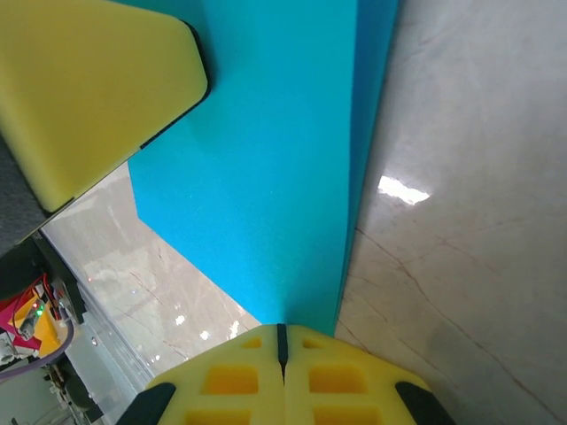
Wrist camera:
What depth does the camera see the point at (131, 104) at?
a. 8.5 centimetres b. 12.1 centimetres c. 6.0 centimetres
c
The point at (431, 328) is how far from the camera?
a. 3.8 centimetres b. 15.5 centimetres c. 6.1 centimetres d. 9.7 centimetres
c
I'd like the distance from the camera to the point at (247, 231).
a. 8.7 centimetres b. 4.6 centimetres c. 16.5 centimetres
a
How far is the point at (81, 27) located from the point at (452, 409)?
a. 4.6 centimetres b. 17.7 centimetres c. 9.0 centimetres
c
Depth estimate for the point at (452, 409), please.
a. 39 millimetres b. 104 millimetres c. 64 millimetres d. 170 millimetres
c
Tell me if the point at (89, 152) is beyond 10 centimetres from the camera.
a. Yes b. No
b
